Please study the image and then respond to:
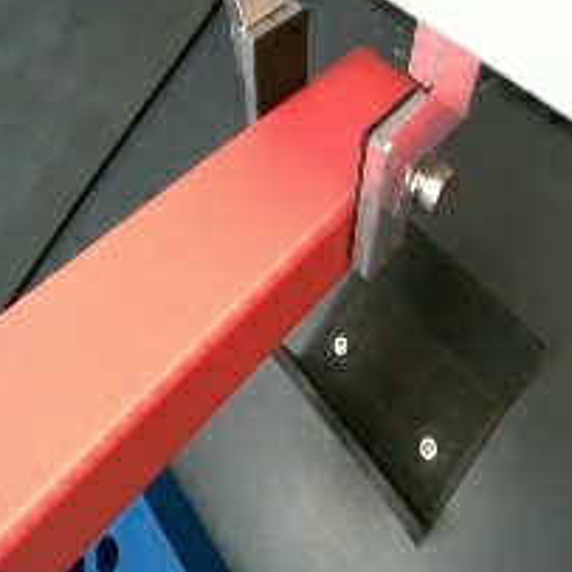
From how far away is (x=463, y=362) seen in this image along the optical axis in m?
0.28

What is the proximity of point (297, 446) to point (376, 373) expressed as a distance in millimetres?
68

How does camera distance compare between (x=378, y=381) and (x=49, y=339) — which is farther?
(x=378, y=381)

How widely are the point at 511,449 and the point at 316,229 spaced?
0.20 metres

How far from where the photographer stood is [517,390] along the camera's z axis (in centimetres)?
25.9

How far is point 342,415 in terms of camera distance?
0.28m

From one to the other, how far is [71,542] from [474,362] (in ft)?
0.78

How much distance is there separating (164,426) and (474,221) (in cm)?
26.0

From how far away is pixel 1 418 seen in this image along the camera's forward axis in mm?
103

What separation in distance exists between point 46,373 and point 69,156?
0.36 metres

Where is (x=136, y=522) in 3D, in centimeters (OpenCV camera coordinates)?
(-9.5, 11.4, 28.3)

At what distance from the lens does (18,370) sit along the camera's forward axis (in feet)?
0.36

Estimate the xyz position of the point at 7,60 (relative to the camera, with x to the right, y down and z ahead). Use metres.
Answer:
(-0.245, -0.149, 0.387)

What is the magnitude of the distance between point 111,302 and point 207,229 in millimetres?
32

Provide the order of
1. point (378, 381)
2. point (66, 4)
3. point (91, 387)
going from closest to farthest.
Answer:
point (91, 387) → point (378, 381) → point (66, 4)

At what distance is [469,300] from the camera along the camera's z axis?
26.4 centimetres

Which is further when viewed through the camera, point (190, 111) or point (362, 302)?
point (190, 111)

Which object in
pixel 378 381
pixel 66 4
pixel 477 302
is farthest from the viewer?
pixel 66 4

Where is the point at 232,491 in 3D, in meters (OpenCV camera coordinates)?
(-0.038, 0.111, 0.318)

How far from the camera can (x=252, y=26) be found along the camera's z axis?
146mm

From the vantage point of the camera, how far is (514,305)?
285 millimetres

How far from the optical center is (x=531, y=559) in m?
0.25

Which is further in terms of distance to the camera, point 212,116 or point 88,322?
point 212,116
